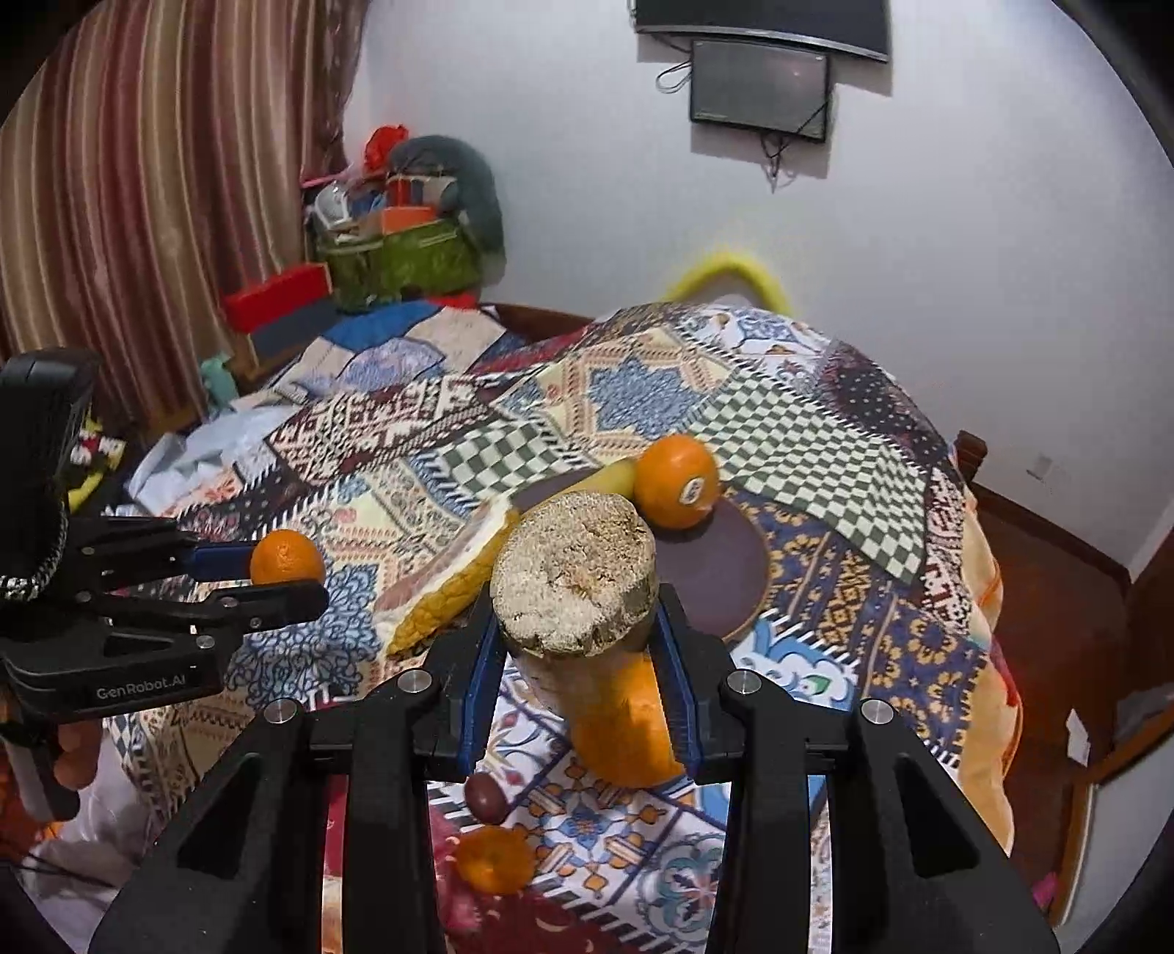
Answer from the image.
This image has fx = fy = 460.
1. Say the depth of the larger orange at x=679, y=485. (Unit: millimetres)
300 millimetres
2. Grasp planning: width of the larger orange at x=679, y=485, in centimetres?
6.0 centimetres
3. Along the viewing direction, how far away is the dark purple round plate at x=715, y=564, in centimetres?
29.1 centimetres
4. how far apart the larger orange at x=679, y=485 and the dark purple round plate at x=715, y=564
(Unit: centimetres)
5.9 centimetres
